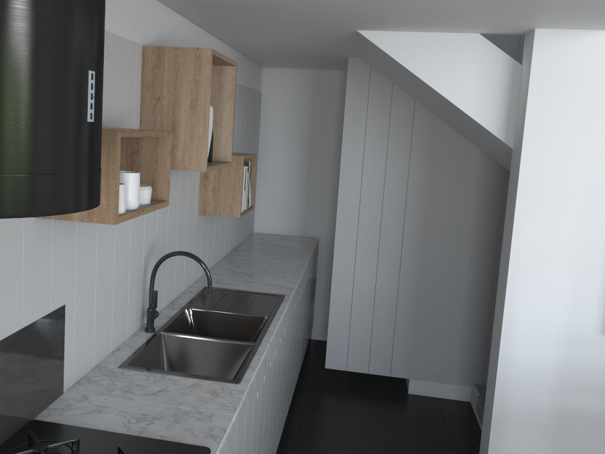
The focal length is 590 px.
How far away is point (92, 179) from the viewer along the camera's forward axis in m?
1.06

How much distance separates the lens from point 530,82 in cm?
274

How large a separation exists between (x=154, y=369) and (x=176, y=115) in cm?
97

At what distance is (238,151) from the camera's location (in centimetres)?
423

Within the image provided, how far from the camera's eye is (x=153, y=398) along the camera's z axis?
6.32ft

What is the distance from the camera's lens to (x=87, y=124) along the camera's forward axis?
102cm

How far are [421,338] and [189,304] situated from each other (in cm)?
191

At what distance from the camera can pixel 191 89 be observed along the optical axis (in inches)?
89.8

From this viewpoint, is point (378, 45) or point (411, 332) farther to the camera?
point (411, 332)

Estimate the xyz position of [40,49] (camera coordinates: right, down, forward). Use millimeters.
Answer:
(-418, -282, 903)

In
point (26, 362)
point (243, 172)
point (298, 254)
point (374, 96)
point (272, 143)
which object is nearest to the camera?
point (26, 362)

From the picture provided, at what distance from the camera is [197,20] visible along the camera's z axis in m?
2.84

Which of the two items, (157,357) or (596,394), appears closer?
(157,357)

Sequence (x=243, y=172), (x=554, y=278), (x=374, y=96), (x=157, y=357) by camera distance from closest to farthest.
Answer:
(x=157, y=357) → (x=554, y=278) → (x=243, y=172) → (x=374, y=96)

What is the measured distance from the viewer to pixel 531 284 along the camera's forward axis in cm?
287

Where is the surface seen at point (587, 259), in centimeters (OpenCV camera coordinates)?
(130, 15, 283)

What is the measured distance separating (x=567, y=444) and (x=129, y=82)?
2.60 meters

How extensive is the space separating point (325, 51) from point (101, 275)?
2290mm

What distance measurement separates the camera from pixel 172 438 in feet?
5.57

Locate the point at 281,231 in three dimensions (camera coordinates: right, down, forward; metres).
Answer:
(-0.19, 0.03, 5.09)

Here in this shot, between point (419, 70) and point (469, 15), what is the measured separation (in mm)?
496

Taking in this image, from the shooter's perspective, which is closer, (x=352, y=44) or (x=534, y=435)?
(x=534, y=435)

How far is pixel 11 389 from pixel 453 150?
314cm
